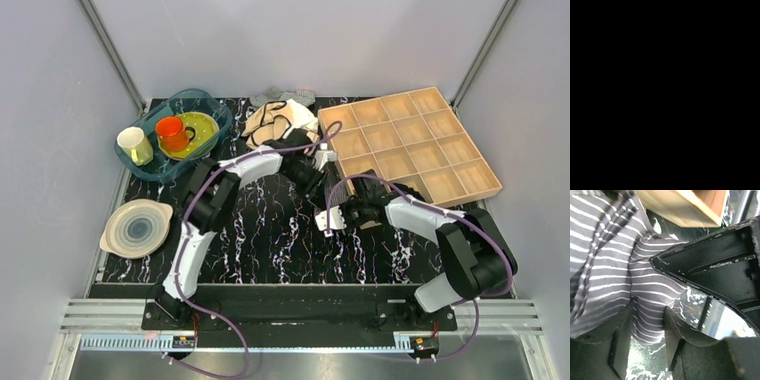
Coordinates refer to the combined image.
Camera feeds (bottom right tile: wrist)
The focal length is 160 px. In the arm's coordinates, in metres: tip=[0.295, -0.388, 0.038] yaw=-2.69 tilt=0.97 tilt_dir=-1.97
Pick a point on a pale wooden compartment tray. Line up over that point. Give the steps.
Pale wooden compartment tray: pixel (689, 208)
Going straight down, the gripper lands at: (647, 308)
Gap right in the image ~ 0.026 m
Gap up in the image ~ 0.088 m
Image right, in the arm's axes = (cos(yaw), sin(yaw)) = (cos(-2.69), sin(-2.69)) = (-0.900, -0.436)
Image up, in the arm's axes = (-sin(yaw), cos(yaw)) = (0.436, -0.900)
Move = gap right * image right + gap up * image up = 0.026 * (-0.900, -0.436) + 0.088 * (0.436, -0.900) = (0.015, -0.091) m
New position = tip + move = (0.295, -0.388) + (0.015, -0.091) = (0.310, -0.479) m
Distance to move = sqrt(0.015**2 + (-0.091)**2) = 0.092 m
Lined up before the move (within 0.02 m)? 0.092 >= 0.02, so no
